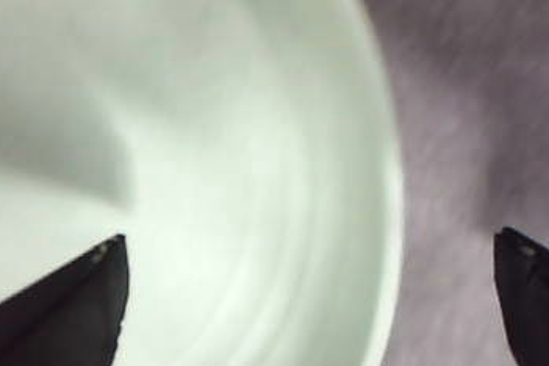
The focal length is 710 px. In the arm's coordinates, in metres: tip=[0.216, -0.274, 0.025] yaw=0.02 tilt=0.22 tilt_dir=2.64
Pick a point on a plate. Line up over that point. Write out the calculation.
Plate: at (38, 49)
Spot straight below the gripper: (320, 238)
Gap right in the image ≈ -0.059 m
Gap up in the image ≈ 0.035 m
Image right, in the arm's axes = (cos(yaw), sin(yaw)) = (cos(0.02), sin(0.02)) = (1.000, 0.020)
Image up, in the arm's axes = (-sin(yaw), cos(yaw)) = (-0.020, 1.000)
Move = gap right × image right + gap up × image up = -0.059 × (1.000, 0.020) + 0.035 × (-0.020, 1.000) = (-0.060, 0.034) m
New position = tip + move = (0.216, -0.274) + (-0.060, 0.034) = (0.156, -0.240) m
Length of the move = √((-0.060)² + 0.034²) = 0.069 m
Lined up before the move (within 0.02 m)? 0.069 ≥ 0.02, so no
